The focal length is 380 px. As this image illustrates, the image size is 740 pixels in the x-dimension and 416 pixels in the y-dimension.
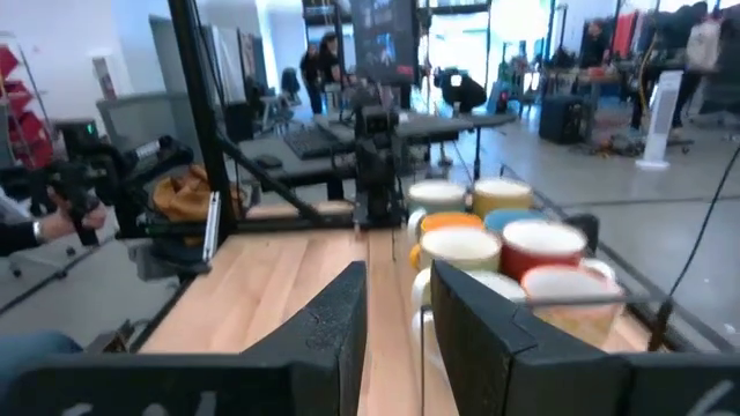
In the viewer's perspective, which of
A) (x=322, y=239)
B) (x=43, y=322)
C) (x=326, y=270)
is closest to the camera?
(x=326, y=270)

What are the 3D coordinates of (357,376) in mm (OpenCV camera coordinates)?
(-2, 37, 84)

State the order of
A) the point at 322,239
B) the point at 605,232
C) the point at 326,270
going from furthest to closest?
the point at 605,232
the point at 322,239
the point at 326,270

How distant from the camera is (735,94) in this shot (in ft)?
13.99

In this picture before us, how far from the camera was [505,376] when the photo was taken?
0.06m

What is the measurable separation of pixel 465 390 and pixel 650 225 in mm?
3520

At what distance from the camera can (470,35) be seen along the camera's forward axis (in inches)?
208.58

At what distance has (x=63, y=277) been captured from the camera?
232.2 centimetres

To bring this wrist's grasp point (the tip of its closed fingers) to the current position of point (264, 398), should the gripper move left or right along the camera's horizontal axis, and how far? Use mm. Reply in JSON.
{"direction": "left", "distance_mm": 20}

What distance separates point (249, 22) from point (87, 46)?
7.022ft

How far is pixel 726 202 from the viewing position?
3110 mm

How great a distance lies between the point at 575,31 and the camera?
5.23 meters

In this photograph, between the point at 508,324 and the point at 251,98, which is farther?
the point at 251,98

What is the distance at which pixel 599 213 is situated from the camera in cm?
311.1

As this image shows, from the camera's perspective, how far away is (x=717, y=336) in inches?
68.40

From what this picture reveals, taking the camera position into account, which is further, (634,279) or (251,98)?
(251,98)

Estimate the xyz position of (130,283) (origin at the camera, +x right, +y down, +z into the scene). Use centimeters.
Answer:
(-139.3, 43.2, 219.8)

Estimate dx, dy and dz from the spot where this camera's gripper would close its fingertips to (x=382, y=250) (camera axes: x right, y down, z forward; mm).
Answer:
(22, 65, 681)

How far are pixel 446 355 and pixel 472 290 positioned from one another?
19 millimetres

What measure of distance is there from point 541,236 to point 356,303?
0.43 meters

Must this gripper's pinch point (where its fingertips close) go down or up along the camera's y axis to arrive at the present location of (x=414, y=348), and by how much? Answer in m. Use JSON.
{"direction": "down", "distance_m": 0.175}

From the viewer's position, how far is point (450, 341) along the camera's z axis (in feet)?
0.29

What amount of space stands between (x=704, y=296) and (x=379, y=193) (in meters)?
2.22

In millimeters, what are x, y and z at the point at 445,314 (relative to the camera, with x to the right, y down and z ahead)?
(19, 25, 91)

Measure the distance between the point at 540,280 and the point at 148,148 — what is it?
0.97 m

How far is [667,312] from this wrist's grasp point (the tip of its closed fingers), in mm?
332
